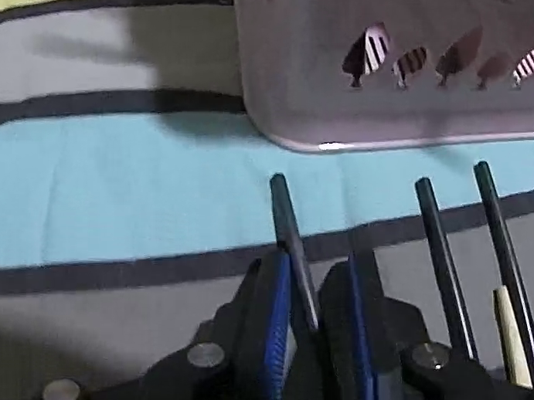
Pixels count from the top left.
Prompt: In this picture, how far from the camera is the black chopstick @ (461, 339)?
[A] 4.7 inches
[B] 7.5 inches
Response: A

